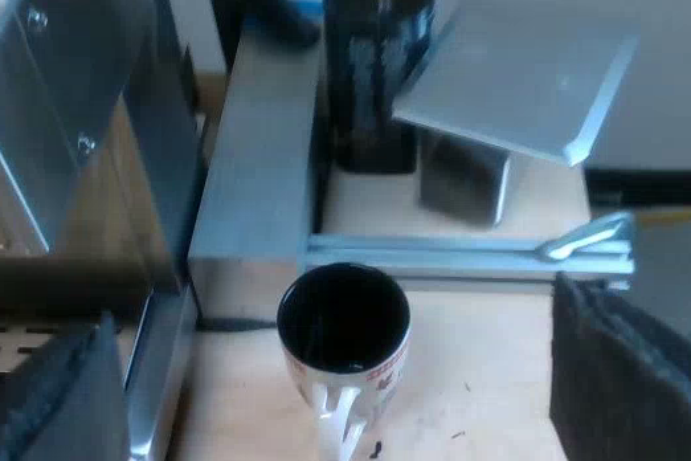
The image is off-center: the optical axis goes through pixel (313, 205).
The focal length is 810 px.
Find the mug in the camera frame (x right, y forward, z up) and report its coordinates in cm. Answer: (2.1, 54.2, -7.9)
